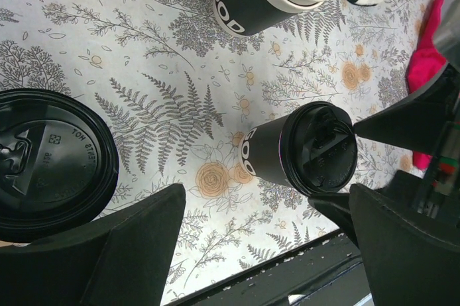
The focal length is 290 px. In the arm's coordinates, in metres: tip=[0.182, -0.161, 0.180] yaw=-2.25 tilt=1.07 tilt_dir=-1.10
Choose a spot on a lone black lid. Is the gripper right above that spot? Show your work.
Lone black lid: pixel (46, 160)
Spot straight below the gripper: (167, 175)
Error right in the picture ~ -0.097 m
Error up in the picture ~ 0.013 m
Picture right, in the arm's axes = (cos(yaw), sin(yaw)) = (cos(-2.25), sin(-2.25)) = (-0.628, -0.778)
Picture up, in the arm's axes = (-sin(yaw), cos(yaw)) = (0.778, -0.628)
Move = error right * picture right + error up * picture up = -0.097 * (-0.628, -0.778) + 0.013 * (0.778, -0.628) = (0.071, 0.067) m
Goal = tip + move = (0.182, -0.161) + (0.071, 0.067) = (0.253, -0.094) m
Distance to move = sqrt(0.071**2 + 0.067**2) = 0.098 m
Lined up (within 0.02 m)? 0.098 >= 0.02, so no
